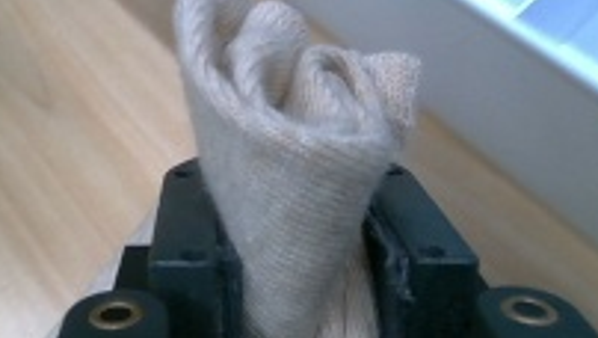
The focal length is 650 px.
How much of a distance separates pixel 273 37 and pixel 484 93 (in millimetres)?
110

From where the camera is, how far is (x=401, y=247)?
0.256 feet

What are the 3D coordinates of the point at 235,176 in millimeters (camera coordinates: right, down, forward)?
(-8, 1, 74)

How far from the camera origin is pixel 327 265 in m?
0.075

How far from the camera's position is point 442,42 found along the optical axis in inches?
6.74

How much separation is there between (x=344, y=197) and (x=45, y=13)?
0.761 feet

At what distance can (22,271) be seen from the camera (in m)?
0.218

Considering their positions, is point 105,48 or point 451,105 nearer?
point 451,105

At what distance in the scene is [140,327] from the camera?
63 millimetres

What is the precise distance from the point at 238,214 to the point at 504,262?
146 millimetres

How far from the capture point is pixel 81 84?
0.807 ft

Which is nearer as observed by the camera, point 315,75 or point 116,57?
point 315,75

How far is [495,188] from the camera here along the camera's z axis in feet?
0.697

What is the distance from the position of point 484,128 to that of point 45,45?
0.174 m

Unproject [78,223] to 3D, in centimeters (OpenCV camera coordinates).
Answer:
(-7.9, 2.0, 22.3)

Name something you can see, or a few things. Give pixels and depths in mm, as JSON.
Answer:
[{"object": "rolled beige cloth", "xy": [297, 164], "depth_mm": 70}]

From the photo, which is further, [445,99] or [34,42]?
[34,42]

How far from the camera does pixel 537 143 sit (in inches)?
6.89
